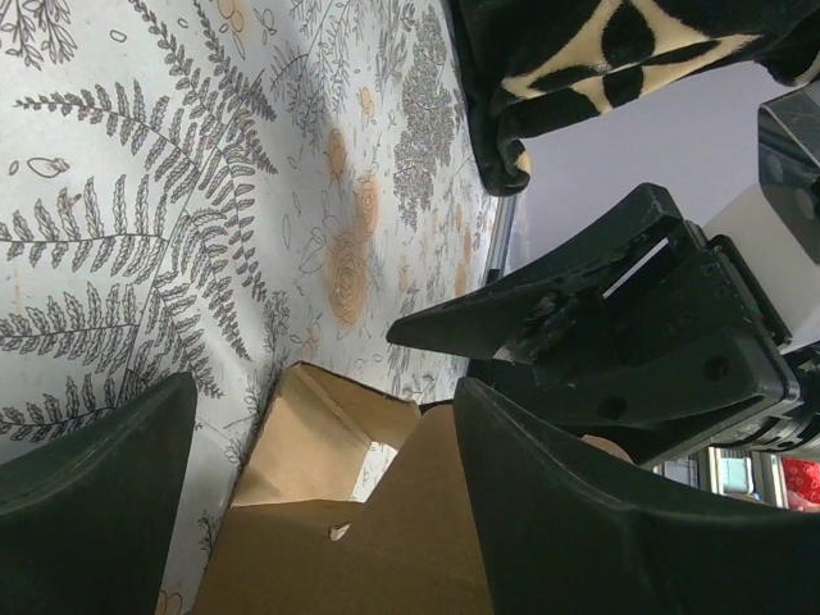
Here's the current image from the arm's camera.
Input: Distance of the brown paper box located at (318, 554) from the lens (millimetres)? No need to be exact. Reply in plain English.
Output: The camera is separated from the brown paper box located at (318, 554) by 148 mm.
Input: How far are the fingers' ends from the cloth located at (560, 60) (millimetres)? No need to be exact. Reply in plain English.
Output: Measured at the fingertips, my distance to the cloth located at (560, 60) is 347 mm.
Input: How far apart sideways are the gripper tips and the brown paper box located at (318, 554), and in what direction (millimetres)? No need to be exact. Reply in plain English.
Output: Measured left/right from the fingertips, the brown paper box located at (318, 554) sits 2 mm left.
